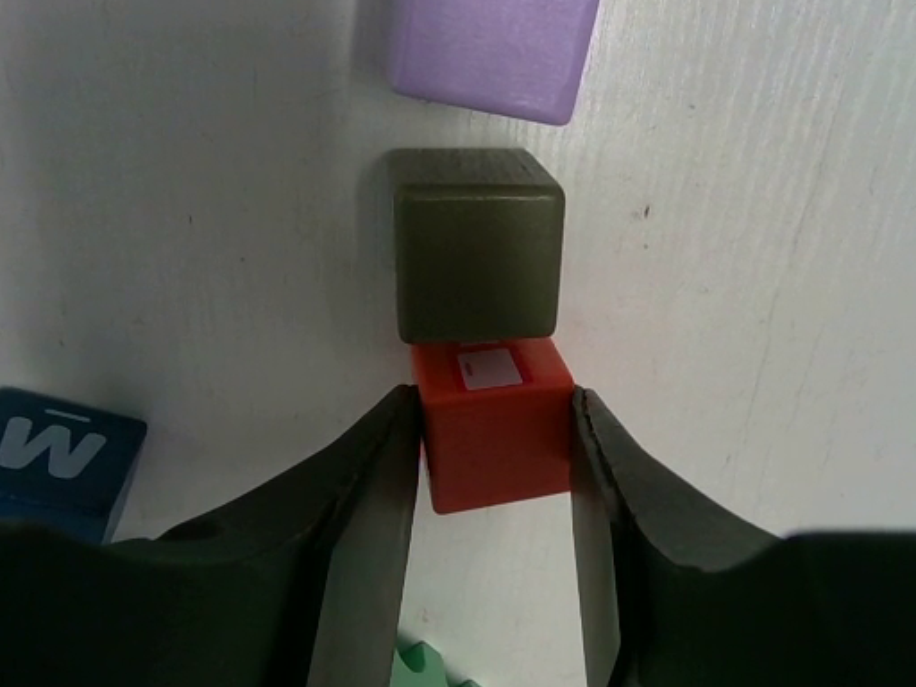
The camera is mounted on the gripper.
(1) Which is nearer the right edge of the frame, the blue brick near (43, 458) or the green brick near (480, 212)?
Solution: the green brick
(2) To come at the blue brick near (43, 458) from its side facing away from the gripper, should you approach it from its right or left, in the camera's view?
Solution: left
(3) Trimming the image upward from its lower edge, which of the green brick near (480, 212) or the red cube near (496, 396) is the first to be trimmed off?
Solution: the red cube
